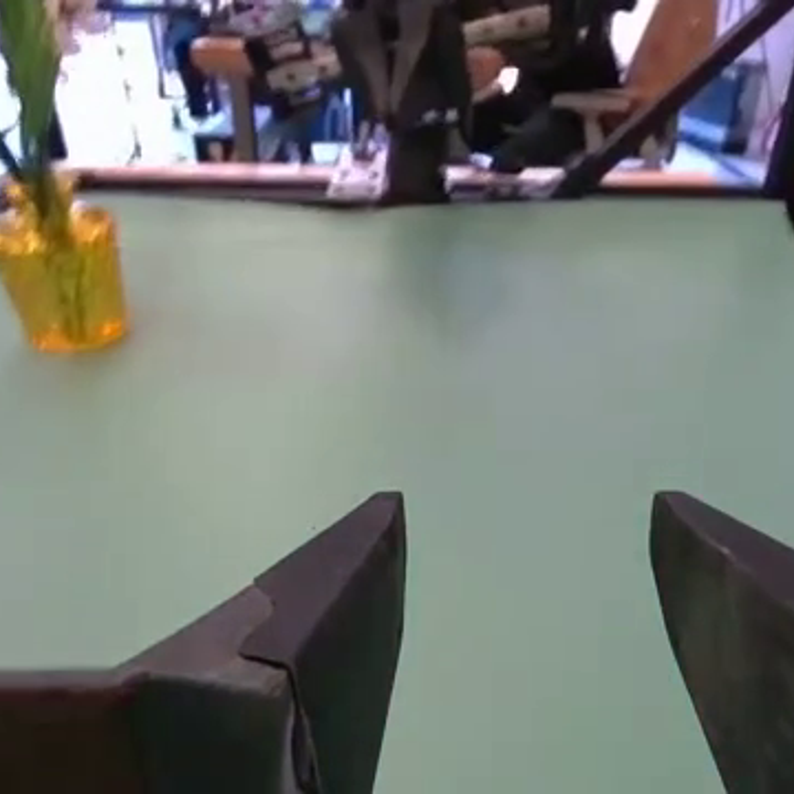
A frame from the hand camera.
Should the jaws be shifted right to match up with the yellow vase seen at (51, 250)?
No
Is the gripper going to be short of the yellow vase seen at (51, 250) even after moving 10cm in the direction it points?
Yes
